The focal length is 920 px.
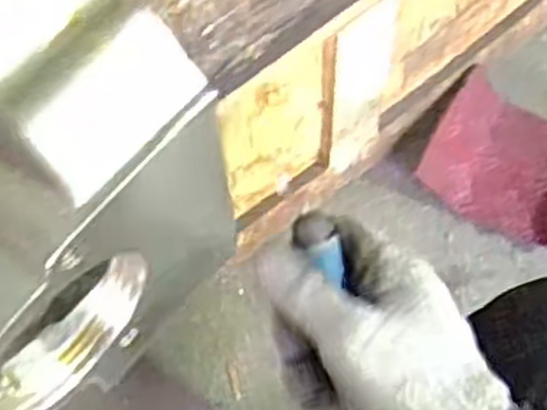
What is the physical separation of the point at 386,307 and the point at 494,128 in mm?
708

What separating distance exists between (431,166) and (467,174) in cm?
4.2

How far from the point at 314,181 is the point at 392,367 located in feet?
2.016

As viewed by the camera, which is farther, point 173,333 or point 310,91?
point 173,333

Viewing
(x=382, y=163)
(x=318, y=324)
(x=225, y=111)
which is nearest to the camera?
(x=318, y=324)

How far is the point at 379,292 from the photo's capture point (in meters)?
0.419

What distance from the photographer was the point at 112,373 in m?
0.936

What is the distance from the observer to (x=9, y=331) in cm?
27.5

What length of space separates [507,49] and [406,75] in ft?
0.617

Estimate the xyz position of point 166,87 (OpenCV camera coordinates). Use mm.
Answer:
(-33, -36, 282)

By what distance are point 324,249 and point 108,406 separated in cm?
55.3

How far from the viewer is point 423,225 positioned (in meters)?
1.056

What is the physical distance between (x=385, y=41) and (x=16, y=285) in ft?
1.984

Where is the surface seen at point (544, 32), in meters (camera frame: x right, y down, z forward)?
(0.336, -0.214, 1.142)

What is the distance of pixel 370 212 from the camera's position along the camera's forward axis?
105.6 cm

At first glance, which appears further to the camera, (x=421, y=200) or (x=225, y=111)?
(x=421, y=200)

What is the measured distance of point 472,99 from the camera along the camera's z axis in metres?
1.060

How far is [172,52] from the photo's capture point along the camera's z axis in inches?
11.06

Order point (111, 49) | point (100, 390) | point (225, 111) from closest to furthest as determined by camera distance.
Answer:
point (111, 49) < point (225, 111) < point (100, 390)

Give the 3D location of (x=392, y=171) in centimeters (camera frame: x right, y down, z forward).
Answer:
(13.6, -3.8, 105.0)

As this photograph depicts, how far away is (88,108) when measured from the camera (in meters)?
0.275

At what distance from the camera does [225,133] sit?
770 millimetres

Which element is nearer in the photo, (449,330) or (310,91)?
(449,330)
